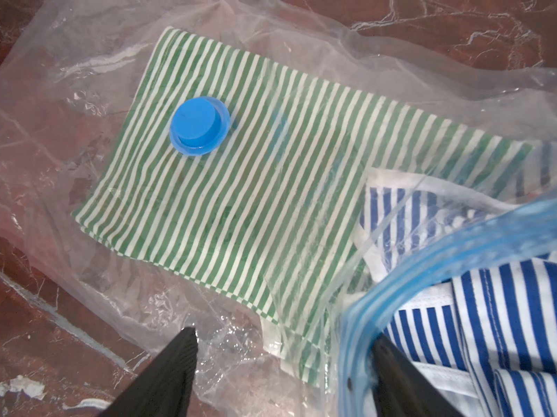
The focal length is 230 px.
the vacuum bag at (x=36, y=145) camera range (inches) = 9
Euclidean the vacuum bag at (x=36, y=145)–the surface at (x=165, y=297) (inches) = 7
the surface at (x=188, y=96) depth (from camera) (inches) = 8
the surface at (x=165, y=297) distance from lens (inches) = 8
